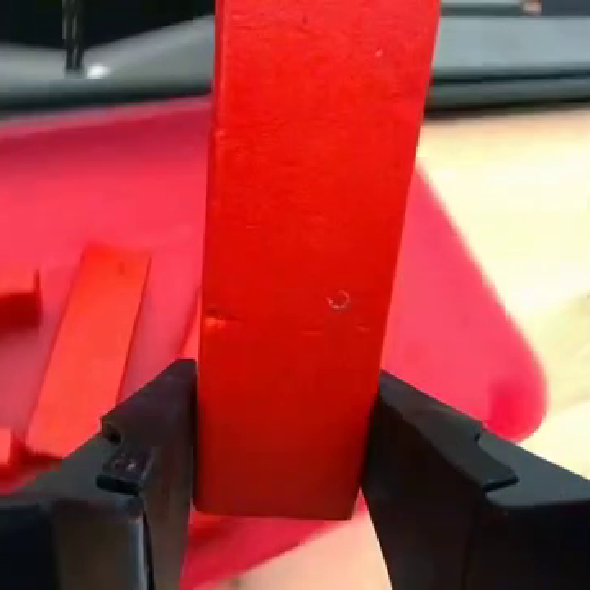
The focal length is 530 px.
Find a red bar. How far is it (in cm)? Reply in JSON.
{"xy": [310, 246], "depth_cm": 7.6}
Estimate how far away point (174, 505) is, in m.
0.07
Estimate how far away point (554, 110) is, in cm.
31.9
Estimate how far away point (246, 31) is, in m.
0.07
